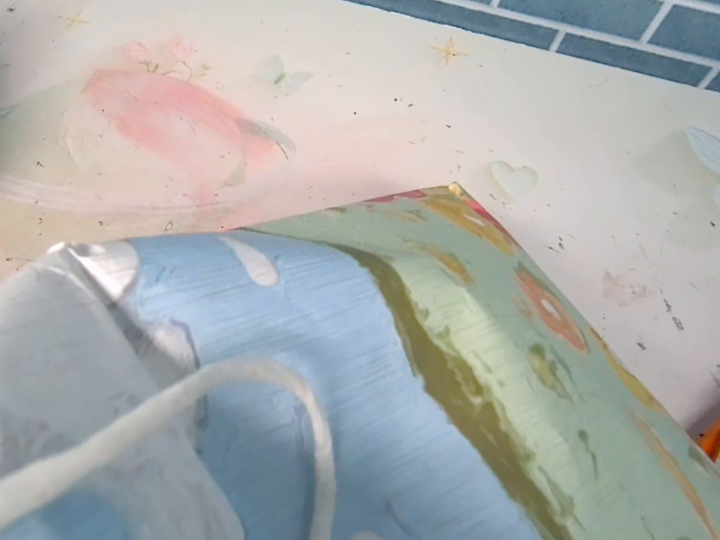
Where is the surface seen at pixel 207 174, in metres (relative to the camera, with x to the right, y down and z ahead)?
(-0.115, -0.066, 0.396)

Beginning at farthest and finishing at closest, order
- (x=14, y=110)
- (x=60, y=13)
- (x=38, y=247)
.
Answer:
(x=60, y=13)
(x=14, y=110)
(x=38, y=247)

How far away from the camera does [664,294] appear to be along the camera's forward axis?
42.0 centimetres

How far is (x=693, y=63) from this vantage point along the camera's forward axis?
550 mm

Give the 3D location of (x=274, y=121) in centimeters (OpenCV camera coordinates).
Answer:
(-7.1, -11.0, 43.6)

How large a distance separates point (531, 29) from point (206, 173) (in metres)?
0.328

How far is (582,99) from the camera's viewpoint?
0.509 meters

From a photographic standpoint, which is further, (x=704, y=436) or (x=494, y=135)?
(x=494, y=135)

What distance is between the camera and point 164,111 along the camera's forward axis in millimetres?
420

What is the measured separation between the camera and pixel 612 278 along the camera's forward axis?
418 millimetres

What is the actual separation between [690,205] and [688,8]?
0.159 metres

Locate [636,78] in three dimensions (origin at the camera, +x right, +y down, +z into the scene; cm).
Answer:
(22.0, -15.0, 53.3)

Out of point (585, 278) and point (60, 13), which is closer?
point (585, 278)

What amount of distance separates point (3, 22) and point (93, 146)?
0.568ft

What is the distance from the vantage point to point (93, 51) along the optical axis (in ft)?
1.445

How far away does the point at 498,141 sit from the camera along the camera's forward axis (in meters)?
0.468

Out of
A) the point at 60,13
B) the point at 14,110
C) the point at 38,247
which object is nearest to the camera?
the point at 38,247

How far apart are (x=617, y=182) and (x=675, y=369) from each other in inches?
5.52

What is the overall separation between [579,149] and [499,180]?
7.6 centimetres

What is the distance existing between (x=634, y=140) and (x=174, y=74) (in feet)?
1.206

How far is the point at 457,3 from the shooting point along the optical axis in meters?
0.540

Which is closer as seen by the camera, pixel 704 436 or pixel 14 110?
pixel 704 436

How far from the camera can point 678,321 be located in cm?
41.2
